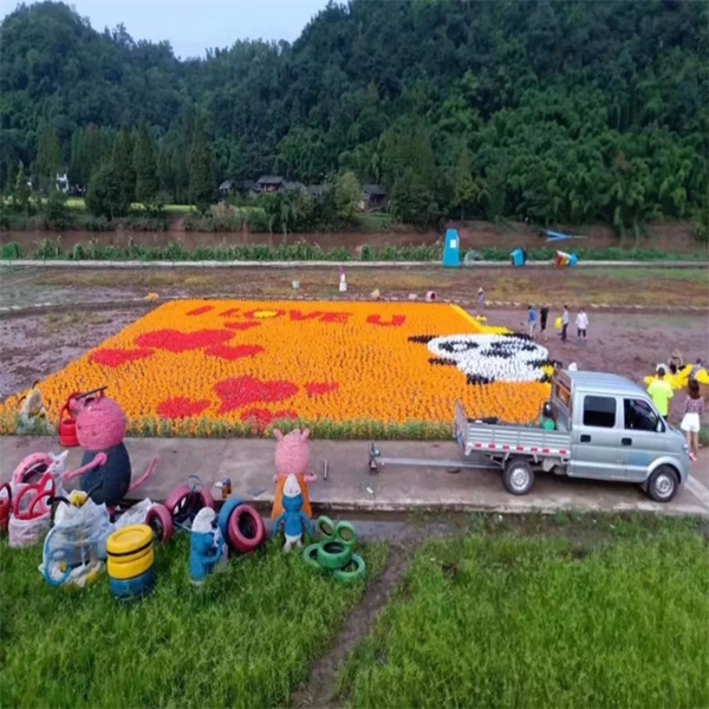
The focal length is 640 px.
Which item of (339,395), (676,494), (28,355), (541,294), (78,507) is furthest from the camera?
(541,294)

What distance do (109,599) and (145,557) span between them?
54cm

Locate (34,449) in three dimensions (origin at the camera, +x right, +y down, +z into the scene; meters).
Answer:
(-5.32, 1.58, 10.71)

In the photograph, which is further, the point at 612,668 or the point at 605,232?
the point at 605,232

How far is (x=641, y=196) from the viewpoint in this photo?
2844 inches

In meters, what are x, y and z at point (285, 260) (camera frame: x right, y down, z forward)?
(-4.60, -6.25, 42.78)

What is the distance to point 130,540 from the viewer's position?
658 cm

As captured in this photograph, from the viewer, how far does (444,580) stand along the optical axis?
6984mm

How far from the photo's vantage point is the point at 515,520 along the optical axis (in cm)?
874

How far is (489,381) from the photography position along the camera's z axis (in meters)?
15.0

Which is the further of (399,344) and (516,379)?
(399,344)

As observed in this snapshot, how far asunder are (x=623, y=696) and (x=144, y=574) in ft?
15.2

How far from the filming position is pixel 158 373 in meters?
15.0

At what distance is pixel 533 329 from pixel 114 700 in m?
17.4

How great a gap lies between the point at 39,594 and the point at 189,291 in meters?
24.1

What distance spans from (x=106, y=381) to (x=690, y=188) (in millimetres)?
80742

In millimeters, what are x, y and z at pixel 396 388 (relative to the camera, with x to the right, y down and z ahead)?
(917, 736, 14055)

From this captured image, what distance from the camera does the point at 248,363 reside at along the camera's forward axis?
16031 millimetres

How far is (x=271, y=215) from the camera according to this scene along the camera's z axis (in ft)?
207

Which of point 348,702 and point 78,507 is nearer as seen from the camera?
point 348,702

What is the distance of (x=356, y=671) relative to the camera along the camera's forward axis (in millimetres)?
5742

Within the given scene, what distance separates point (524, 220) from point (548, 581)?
69252 millimetres

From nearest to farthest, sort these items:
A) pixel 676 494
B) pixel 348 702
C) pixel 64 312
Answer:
1. pixel 348 702
2. pixel 676 494
3. pixel 64 312
